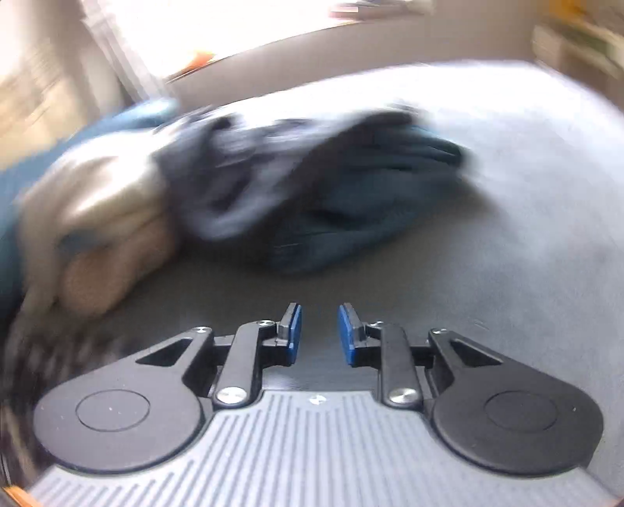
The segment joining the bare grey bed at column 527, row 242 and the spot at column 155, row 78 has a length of one hundred eighty-eight centimetres.
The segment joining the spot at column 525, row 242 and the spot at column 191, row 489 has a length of thirty centimetres.
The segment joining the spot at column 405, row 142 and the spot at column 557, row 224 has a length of nineteen centimetres.
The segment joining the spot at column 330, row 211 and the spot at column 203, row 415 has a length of twenty-two centimetres.
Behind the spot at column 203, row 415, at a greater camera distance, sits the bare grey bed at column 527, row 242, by seventeen centimetres.
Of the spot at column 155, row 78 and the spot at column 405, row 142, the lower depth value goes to the spot at column 405, row 142.
